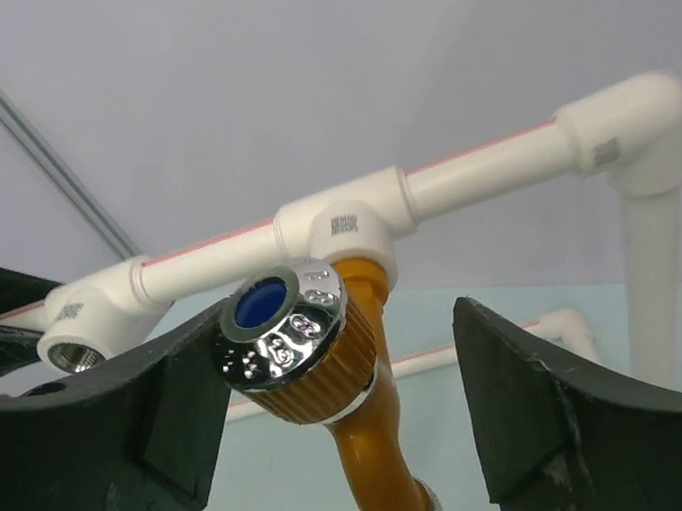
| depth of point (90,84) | 26.7 inches. |
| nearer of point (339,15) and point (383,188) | Point (383,188). |
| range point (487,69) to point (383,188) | 13.0 inches. |
